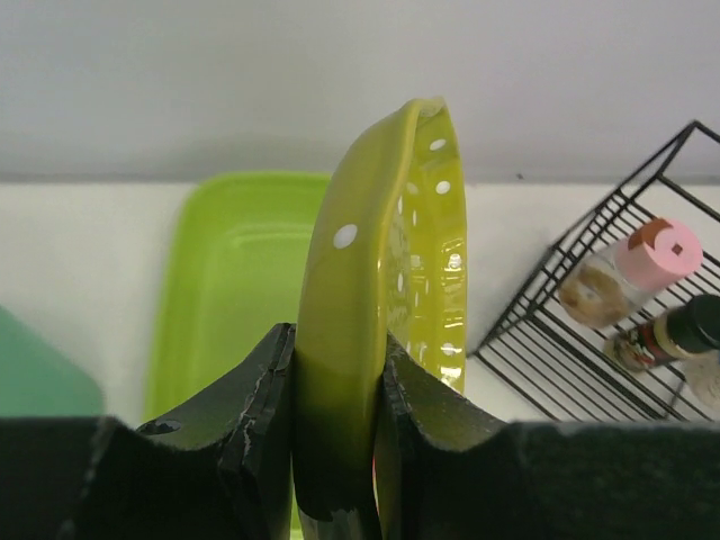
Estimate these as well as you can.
Quick one: depth of the spot at pixel x=286, y=368?
1) 16.3 centimeters
2) 10.3 centimeters
Answer:
2
Of the two, the spot at pixel x=576, y=161 and the spot at pixel x=28, y=160, which is closest to the camera?
1) the spot at pixel x=576, y=161
2) the spot at pixel x=28, y=160
Answer:
2
How far is the spot at pixel x=47, y=132 from where the picture was taken?
1) 53.2 centimeters
2) 15.5 centimeters
3) 28.7 centimeters
4) 98.6 centimeters
Answer:
1
How far away from the viewer does the spot at pixel x=716, y=42 sit?
1) 25.2 centimeters
2) 50.9 centimeters
3) 208.1 centimeters
4) 102.9 centimeters
Answer:
2
Give the 3D distance separating the spot at pixel x=716, y=42 and the spot at pixel x=28, y=160.
1) 147.5 centimeters
2) 76.9 centimeters
3) 282.9 centimeters
Answer:
2
Compute the depth of the spot at pixel x=296, y=158 in camera coordinates.
1) 61.8 centimeters
2) 39.3 centimeters
3) 152.8 centimeters
4) 97.1 centimeters
Answer:
1
